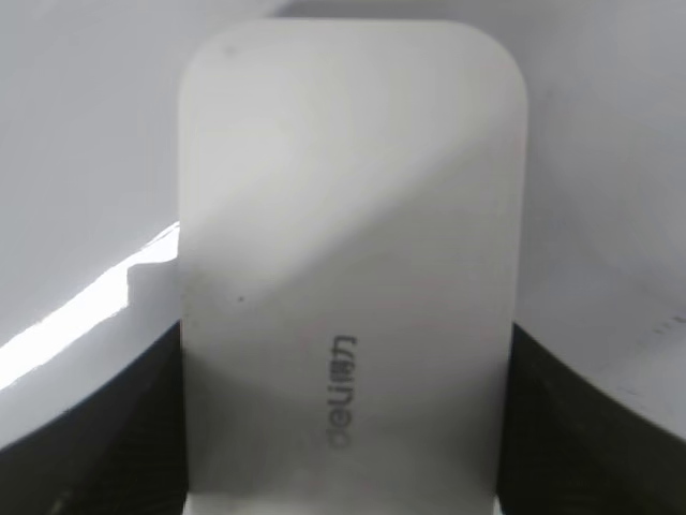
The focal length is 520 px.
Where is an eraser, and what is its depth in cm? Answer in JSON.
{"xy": [343, 246], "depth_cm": 9.1}
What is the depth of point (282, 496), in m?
0.098
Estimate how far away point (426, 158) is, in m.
0.089
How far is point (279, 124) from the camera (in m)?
0.089
